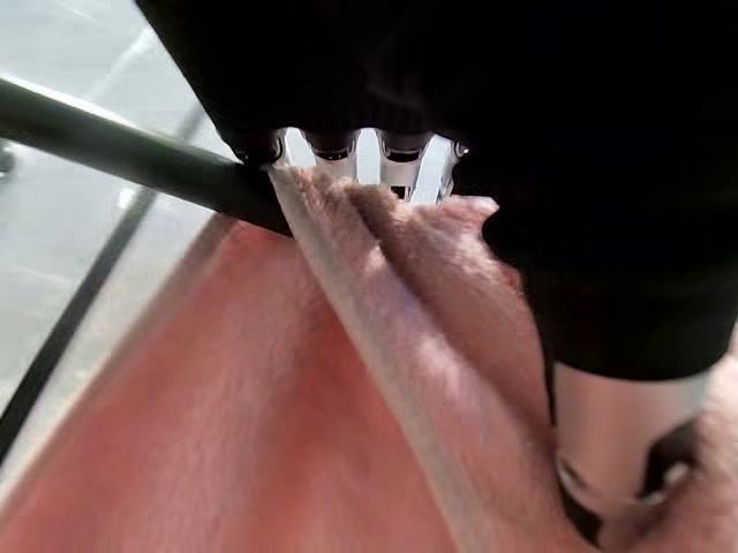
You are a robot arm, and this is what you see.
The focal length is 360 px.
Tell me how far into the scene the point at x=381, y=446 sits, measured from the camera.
4.7 in
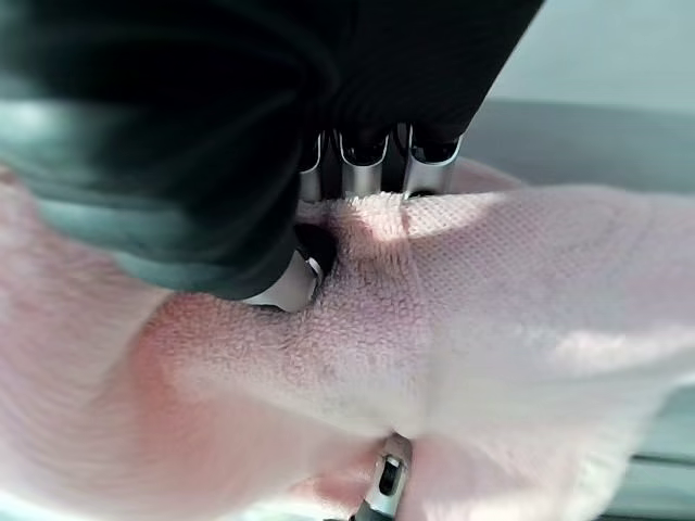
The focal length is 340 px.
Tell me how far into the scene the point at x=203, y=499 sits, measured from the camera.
4.9 in
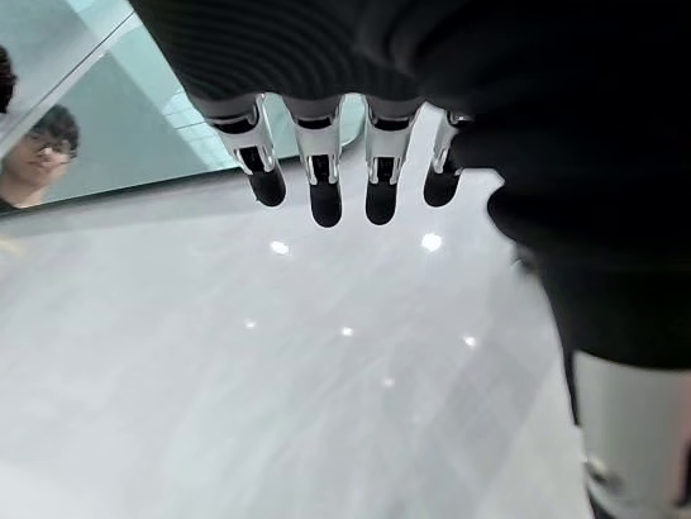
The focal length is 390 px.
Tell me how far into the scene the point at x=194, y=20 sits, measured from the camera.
2.8 in
